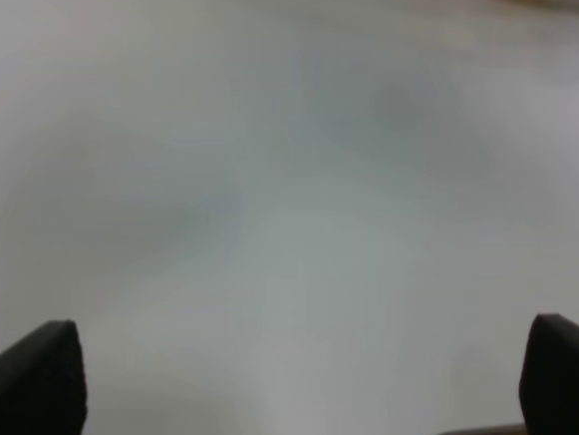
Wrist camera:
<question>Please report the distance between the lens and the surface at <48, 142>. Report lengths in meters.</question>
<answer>around 0.469m</answer>
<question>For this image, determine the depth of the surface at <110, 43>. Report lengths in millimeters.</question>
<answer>around 521mm</answer>
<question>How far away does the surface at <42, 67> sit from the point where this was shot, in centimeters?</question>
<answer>around 50.5cm</answer>
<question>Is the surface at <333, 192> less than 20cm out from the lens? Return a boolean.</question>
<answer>false</answer>
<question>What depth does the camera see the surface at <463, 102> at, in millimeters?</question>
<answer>around 504mm</answer>
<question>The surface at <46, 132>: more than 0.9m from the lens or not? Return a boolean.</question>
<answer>false</answer>
